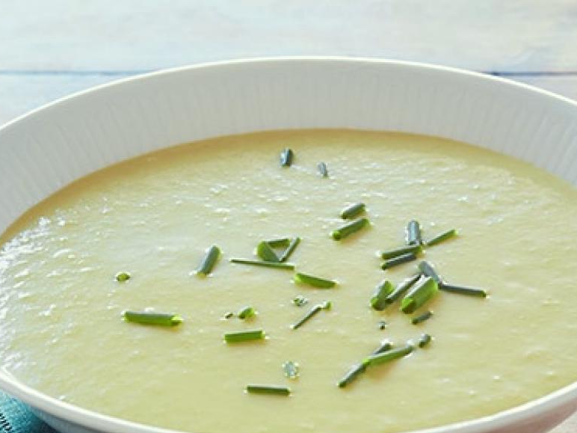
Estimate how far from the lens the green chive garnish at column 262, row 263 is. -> 0.599 meters
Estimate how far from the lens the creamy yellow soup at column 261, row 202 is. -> 0.640 meters
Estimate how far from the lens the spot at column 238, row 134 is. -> 0.685 meters
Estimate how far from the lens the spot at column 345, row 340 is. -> 0.568 meters
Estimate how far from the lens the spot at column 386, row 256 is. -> 0.601 meters
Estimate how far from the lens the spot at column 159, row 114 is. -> 0.675 meters
